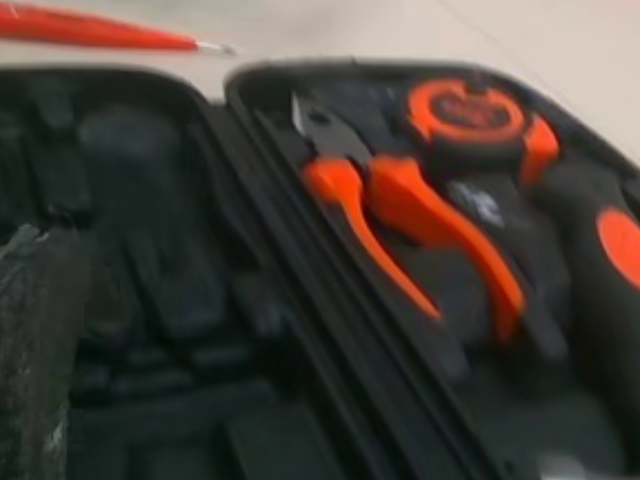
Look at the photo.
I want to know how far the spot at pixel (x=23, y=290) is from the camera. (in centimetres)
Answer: 8.1
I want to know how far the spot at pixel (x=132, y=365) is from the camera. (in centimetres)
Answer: 24.4
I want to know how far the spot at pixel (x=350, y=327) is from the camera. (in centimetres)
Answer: 25.1
